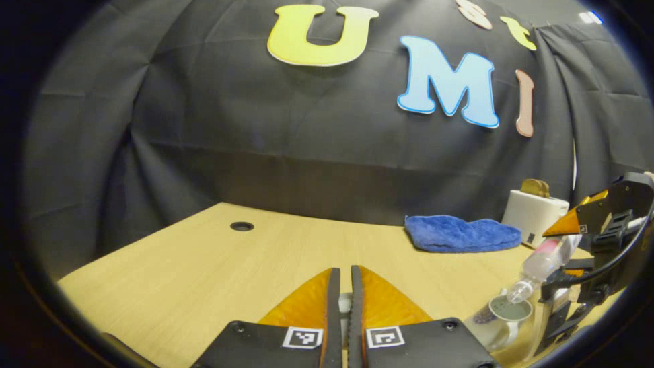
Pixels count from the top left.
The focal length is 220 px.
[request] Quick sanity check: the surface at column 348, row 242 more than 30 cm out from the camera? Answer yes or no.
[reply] yes
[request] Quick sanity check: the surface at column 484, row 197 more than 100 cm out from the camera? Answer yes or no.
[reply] no
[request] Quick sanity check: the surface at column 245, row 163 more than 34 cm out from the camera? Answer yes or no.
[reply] yes
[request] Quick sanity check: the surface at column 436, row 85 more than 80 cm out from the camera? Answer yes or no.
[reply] no
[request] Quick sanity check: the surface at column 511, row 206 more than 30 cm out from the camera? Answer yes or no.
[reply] yes
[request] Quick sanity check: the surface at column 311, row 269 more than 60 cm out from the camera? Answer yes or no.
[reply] no
